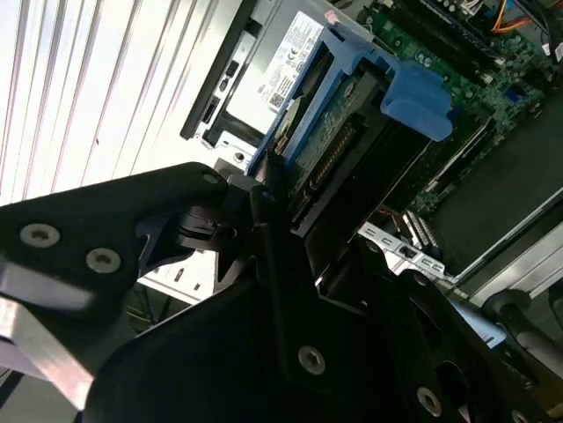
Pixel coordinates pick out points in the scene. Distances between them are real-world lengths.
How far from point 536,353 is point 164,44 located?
0.731m

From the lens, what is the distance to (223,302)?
75 millimetres

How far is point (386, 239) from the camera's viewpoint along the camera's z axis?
36.2 cm

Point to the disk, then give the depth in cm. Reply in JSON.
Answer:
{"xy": [343, 132], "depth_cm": 10.9}

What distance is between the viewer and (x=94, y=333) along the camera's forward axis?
2.51 inches

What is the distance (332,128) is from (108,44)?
434 millimetres

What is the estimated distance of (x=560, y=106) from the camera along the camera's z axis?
1.298 feet

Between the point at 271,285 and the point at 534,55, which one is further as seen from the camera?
the point at 534,55

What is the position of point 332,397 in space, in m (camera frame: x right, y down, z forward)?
(0.009, 0.033, 0.062)

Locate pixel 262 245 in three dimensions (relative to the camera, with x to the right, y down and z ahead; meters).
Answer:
(-0.004, 0.009, 0.091)

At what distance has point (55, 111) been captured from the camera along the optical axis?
0.488 meters

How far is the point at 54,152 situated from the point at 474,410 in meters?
0.599

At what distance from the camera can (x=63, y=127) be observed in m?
0.500

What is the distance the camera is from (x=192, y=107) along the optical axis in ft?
0.985

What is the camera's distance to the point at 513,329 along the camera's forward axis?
0.602 meters

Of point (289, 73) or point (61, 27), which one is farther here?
point (61, 27)

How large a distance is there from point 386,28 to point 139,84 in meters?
0.320

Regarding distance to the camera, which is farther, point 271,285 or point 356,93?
point 356,93
